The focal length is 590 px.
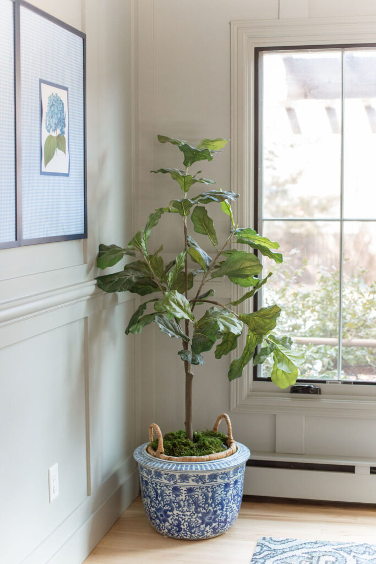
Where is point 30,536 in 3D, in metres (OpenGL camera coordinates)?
(-0.49, -0.78, -1.82)

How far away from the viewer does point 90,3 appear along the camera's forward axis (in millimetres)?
2230

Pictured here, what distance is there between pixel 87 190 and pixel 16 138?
0.56m

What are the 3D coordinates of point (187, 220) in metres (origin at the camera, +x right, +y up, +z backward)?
(0.00, 0.29, -2.84)

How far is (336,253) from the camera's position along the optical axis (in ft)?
9.04

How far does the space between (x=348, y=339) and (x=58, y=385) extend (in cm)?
141

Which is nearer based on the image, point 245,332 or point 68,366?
point 68,366

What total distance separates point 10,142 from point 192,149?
0.90 metres

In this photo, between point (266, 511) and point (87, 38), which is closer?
point (87, 38)

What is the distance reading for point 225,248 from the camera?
9.19 feet

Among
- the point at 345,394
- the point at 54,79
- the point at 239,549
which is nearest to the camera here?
the point at 54,79

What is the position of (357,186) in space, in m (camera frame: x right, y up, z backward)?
(0.78, 0.44, -2.73)

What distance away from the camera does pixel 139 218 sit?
2852 mm

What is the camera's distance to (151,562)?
2244 mm

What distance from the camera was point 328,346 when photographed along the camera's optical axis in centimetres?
279

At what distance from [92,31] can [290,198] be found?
1.14 meters

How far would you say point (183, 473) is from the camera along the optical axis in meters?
2.28

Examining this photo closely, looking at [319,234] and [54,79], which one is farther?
[319,234]

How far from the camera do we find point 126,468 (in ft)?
8.97

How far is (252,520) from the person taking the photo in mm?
2605

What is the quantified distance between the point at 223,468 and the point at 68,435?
24.4 inches

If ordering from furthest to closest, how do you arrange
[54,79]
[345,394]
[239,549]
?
[345,394]
[239,549]
[54,79]

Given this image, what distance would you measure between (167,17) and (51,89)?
3.65ft
